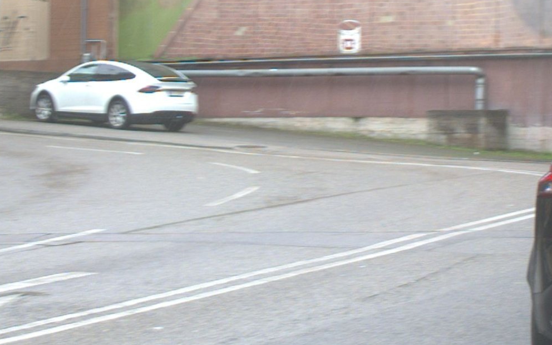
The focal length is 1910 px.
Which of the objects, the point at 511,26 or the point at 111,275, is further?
the point at 511,26

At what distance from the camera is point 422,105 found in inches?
1972

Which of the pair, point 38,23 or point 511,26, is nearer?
point 511,26

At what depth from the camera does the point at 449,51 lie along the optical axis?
49299 millimetres

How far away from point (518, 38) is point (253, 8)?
27.4 ft

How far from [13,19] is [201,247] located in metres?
43.2

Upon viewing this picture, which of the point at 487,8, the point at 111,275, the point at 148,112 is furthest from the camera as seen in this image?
the point at 487,8

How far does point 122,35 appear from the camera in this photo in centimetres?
5601

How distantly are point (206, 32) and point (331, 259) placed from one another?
130ft

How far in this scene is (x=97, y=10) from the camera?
56540 millimetres

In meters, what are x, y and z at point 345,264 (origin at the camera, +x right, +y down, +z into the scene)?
(0.53, 0.70, 14.54)

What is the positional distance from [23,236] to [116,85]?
97.6 feet

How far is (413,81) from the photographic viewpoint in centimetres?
5025

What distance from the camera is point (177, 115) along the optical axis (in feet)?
152

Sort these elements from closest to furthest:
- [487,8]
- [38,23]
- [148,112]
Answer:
[148,112], [487,8], [38,23]

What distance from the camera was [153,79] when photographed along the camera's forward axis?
4621cm

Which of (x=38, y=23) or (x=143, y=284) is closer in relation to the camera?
(x=143, y=284)

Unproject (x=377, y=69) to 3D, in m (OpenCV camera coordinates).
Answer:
(2.70, -2.73, 50.87)

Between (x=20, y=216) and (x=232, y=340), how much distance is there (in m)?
9.13

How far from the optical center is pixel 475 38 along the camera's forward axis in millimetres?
49396

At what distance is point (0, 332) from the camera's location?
11.4m

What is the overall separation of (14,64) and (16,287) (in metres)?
36.6

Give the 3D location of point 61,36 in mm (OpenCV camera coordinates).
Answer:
(-6484, -4086, 57369)
